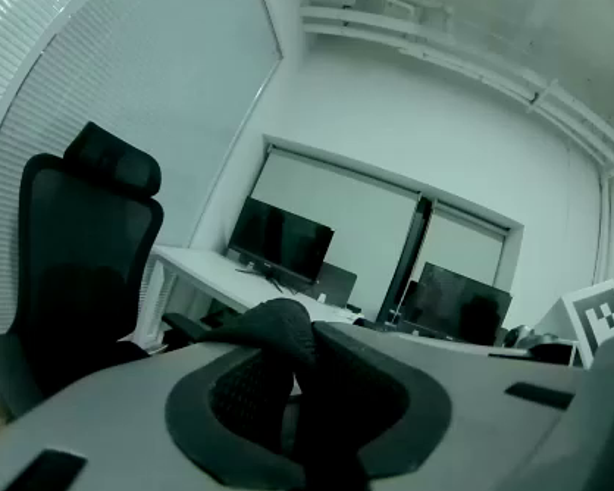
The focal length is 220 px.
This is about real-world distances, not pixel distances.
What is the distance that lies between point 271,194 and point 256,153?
371 mm

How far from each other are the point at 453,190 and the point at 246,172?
163.8cm

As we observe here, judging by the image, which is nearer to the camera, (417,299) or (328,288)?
(417,299)

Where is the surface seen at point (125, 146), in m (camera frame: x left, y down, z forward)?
(0.638, -0.332, 0.594)

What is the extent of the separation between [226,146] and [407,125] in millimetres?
1417

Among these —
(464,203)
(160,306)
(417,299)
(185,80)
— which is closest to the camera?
(185,80)

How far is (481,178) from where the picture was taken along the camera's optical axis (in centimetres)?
147.1

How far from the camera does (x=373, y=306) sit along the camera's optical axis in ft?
5.341

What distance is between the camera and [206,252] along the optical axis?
151.0 cm

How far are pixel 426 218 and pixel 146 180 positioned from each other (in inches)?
74.05

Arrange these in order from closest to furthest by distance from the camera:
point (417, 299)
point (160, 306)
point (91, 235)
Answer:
point (91, 235) < point (417, 299) < point (160, 306)

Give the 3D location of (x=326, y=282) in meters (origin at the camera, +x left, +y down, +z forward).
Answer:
(-0.131, 0.250, 1.472)

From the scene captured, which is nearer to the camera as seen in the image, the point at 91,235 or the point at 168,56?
the point at 91,235

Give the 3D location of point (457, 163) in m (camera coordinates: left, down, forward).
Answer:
(-1.202, -0.617, 1.499)

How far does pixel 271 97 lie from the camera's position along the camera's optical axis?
153.5 centimetres

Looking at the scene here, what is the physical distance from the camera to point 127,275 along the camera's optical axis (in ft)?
2.316

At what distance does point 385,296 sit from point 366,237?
467 mm

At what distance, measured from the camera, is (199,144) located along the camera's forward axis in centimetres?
110.6

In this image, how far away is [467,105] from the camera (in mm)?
1519

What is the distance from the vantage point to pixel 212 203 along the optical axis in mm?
1453

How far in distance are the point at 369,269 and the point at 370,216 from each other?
0.407 m

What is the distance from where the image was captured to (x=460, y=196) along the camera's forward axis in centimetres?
147.8

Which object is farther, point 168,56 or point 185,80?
point 185,80
